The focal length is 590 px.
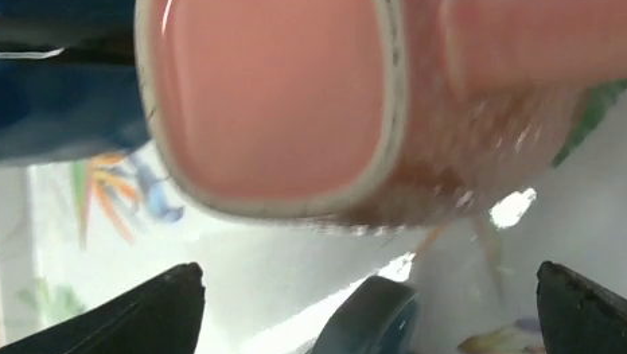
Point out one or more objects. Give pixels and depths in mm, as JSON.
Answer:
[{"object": "pink mug", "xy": [276, 62], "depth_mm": 89}]

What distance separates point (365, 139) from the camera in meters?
0.084

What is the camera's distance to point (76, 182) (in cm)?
27.8

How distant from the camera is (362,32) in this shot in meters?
0.082

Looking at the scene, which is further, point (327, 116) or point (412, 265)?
point (412, 265)

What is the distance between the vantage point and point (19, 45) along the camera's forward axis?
0.574ft

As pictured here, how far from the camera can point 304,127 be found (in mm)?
89

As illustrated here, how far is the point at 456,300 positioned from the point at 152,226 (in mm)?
135

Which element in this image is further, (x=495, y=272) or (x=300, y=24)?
(x=495, y=272)

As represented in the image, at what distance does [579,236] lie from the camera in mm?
167

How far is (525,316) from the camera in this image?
0.587 ft

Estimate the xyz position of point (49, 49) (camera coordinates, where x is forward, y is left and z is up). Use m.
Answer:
(0.179, 0.076, 0.037)

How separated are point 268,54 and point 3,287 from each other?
270 mm

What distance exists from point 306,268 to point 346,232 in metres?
0.024

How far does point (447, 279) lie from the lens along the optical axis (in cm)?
19.0

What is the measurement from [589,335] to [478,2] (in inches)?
2.59

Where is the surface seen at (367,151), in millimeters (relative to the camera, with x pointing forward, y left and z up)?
(84, -8, 4)

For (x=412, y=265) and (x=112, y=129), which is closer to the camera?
(x=412, y=265)
